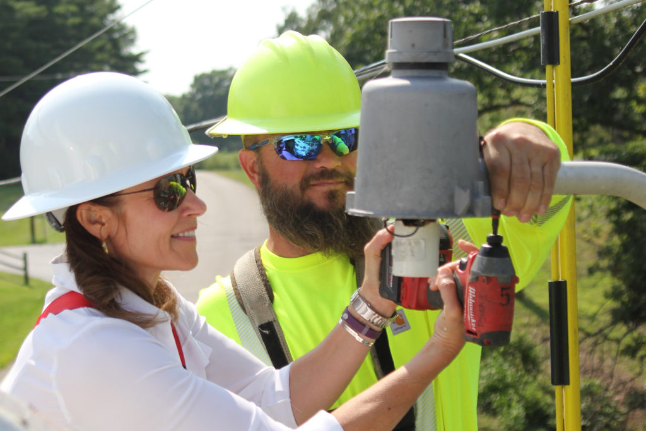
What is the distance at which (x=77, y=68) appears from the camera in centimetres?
4534

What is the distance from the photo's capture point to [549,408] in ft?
22.0

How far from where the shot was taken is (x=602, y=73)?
9.59 feet

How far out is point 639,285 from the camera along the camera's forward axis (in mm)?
6523

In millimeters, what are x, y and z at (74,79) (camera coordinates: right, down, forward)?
(-776, -423, 2182)

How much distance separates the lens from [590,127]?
23.3 ft

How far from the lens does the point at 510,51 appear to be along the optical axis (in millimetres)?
7844

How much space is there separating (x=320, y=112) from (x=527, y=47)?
5361 millimetres

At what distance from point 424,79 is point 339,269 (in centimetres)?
153

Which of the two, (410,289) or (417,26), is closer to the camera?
(417,26)

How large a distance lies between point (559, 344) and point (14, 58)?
44243mm

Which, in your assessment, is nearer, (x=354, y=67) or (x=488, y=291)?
(x=488, y=291)

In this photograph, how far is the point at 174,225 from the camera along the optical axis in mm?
2150

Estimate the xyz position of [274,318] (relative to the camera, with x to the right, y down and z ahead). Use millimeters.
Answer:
(-183, 385, 2617)

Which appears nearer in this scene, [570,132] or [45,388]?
[45,388]

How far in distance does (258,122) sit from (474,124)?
1731 millimetres

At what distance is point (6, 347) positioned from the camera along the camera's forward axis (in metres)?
11.4

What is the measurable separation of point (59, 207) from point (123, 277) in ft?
0.92

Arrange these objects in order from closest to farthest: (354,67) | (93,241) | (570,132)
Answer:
(93,241)
(570,132)
(354,67)

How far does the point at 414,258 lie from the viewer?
150cm

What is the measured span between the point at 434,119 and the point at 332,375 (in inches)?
45.5

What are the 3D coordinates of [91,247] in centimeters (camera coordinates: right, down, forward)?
(-69, 9, 208)

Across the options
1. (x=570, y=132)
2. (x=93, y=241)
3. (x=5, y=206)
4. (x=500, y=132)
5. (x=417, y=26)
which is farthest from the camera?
(x=5, y=206)
